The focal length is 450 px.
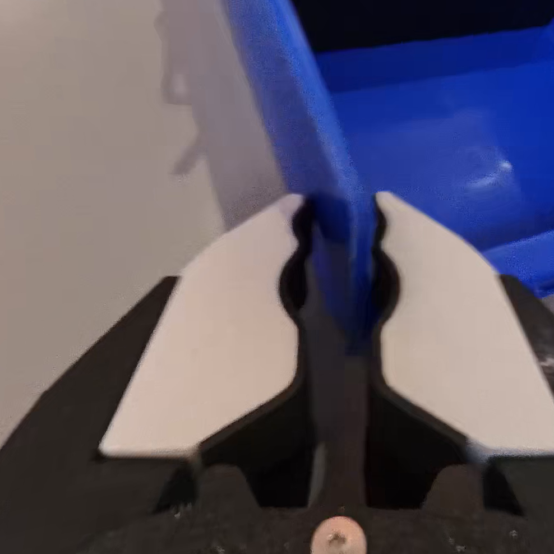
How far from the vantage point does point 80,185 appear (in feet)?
0.622

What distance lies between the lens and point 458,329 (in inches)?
3.07

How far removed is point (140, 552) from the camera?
0.180 ft

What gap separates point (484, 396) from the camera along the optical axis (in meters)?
0.067

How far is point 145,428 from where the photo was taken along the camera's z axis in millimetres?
71

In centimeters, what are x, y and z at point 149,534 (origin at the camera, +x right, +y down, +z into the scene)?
(-1.3, 2.8, 5.6)

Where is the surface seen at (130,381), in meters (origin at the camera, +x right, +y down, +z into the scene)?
(-0.022, 0.016, 0.079)

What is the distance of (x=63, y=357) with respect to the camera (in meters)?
0.168

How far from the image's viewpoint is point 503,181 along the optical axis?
0.199m

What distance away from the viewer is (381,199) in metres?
0.116

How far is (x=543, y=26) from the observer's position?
23.3cm
